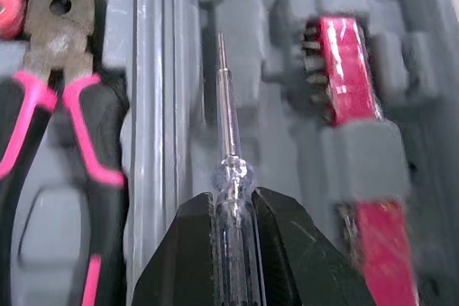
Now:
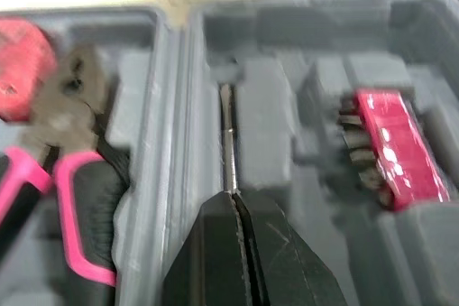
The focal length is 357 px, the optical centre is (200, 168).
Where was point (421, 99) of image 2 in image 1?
[373, 24]
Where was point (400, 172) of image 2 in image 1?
[343, 95]
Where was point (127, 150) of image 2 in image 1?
[122, 72]
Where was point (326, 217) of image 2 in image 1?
[284, 127]
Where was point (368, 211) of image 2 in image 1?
[315, 124]
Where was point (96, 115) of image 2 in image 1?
[88, 35]
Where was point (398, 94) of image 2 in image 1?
[354, 22]
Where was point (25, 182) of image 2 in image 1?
[38, 105]
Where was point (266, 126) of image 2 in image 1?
[241, 50]
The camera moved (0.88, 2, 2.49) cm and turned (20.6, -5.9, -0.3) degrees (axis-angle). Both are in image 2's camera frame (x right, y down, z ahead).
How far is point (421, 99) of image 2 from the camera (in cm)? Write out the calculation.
Match in image 1: (373, 24)
Lens distortion: small
Without the rotation = (373, 24) rotated by (-20.6, 5.9, 0.3) degrees = (406, 157)
Parallax in y = 157 - 99 = 58 px
Pixels from centre = 157 - 168 = -11 px
Depth = (focal length * move down - pixels from centre * move ahead) / parallax = (357 * 2 - (-11) * 2.49) / 58 = (714 - (-27.39)) / 58 = 741.39 / 58 = 12.8 cm
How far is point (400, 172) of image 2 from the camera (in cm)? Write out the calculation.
Match in image 1: (343, 95)
Lens distortion: small
Without the rotation = (343, 95) rotated by (-20.6, 5.9, 0.3) degrees = (387, 225)
Parallax in y = 225 - 172 = 53 px
Pixels from centre = 225 - 168 = 57 px
Depth = (focal length * move down - pixels from centre * move ahead) / parallax = (357 * 2 - 57 * 2.49) / 53 = (714 - 141.93) / 53 = 572.07 / 53 = 10.8 cm
